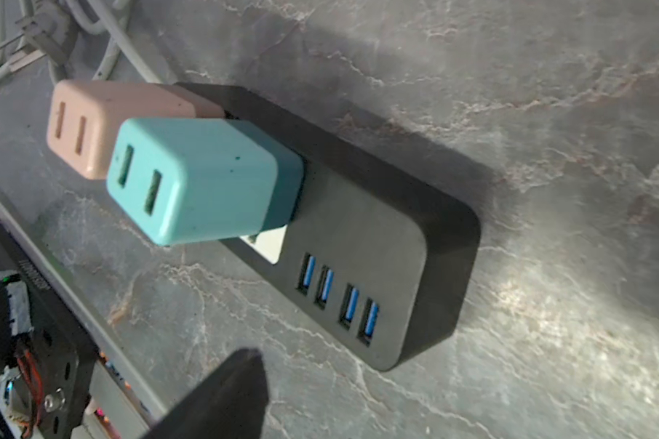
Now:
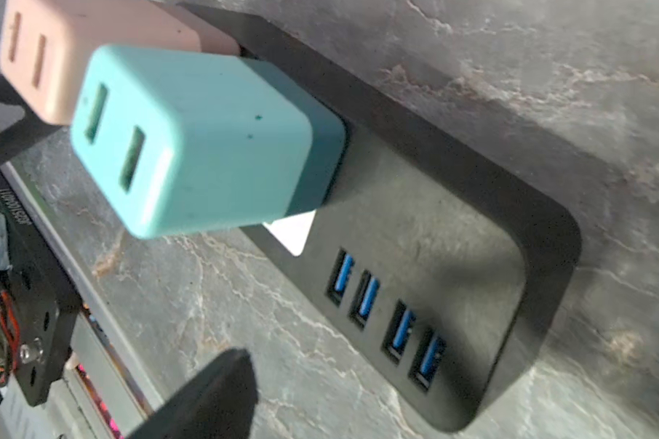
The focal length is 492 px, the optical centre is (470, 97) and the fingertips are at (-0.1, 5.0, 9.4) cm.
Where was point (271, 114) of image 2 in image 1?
[247, 155]
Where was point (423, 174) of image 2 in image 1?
[360, 188]
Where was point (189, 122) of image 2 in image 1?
[190, 163]
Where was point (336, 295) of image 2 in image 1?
[304, 288]
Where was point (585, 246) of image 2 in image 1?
[484, 231]
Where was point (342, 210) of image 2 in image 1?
[304, 223]
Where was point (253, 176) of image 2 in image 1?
[236, 198]
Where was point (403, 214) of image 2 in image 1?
[347, 219]
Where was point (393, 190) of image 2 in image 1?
[339, 202]
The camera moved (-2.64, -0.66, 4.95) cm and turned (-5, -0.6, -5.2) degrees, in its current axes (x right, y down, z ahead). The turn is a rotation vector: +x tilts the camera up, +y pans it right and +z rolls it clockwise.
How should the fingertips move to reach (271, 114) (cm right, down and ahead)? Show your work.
In image 1: (247, 155)
Lens distortion: small, but non-square pixels can throw off triangulation
Depth ≈ 11.2 cm
Right of the camera = (x − centre x) × depth / focal length = (271 − 470) × 11.2 / 492 = -4.5 cm
Down from the camera = (y − centre y) × depth / focal length = (114 − 97) × 11.2 / 492 = 0.4 cm
Offset = (right, down, depth) − fingertips = (-4.5, 0.4, 11.2) − (-0.1, 5.0, 9.4) = (-4.4, -4.6, 1.8) cm
Would the fingertips close on that exact spot? no
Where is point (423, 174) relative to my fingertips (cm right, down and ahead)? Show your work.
In image 1: (360, 188)
Lens distortion: small
Corrected for the turn = (360, 188) rotated by (5, 0.6, 5.2) degrees = (361, 134)
Disparity in x = 361 − 423 = -62 px
Pixels from centre = 361 − 470 = -109 px
Depth = (focal length × move right − pixels from centre × move ahead) / disparity = (492 × (-2.64) − (-109) × 4.95) / (-62) = (-1298.88 − (-539.55)) / (-62) = -759.33 / (-62) = 12.2 cm
Right of the camera = (x − centre x) × depth / focal length = (423 − 470) × 12.2 / 492 = -1.2 cm
Down from the camera = (y − centre y) × depth / focal length = (174 − 97) × 12.2 / 492 = 1.9 cm
Offset = (right, down, depth) − fingertips = (-1.2, 1.9, 12.2) − (-0.1, 5.0, 9.4) = (-1.1, -3.1, 2.8) cm
Would the fingertips close on that exact spot? no
